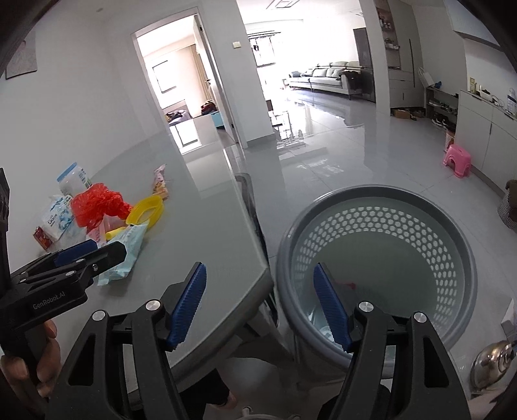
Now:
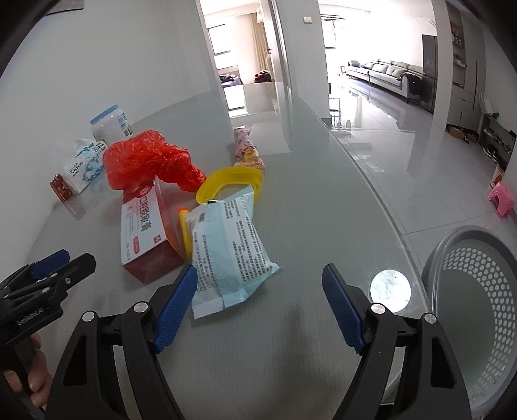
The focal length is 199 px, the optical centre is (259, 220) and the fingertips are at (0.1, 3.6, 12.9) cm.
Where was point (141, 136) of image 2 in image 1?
[92, 188]
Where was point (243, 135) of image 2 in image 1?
[156, 174]
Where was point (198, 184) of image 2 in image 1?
[128, 214]
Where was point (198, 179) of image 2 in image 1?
[128, 210]
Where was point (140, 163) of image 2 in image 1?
[93, 206]
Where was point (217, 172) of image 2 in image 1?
[139, 203]
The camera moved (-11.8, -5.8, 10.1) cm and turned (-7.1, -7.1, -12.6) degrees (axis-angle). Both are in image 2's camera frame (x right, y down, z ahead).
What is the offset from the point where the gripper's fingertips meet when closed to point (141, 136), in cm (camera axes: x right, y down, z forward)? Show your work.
Same point in image 1: (92, 188)
Lens distortion: too large to triangulate
Depth ≈ 22.1 cm
Right of the camera ≈ -16.3 cm
Down from the camera ≈ -11.5 cm
From the fingertips = (right, down, depth) - fingertips = (-16.3, -11.5, 22.1) - (0.1, 3.6, 12.9) = (-16.4, -15.1, 9.2) cm
Between the fingers? no
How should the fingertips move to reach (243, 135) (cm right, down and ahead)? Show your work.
Same point in image 1: (156, 174)
Lens distortion: too large to triangulate
Depth ≈ 28.6 cm
Right of the camera ≈ -2.5 cm
Down from the camera ≈ -13.0 cm
From the fingertips = (right, down, depth) - fingertips = (-2.5, -13.0, 28.6) - (0.1, 3.6, 12.9) = (-2.6, -16.6, 15.7) cm
Between the fingers? no
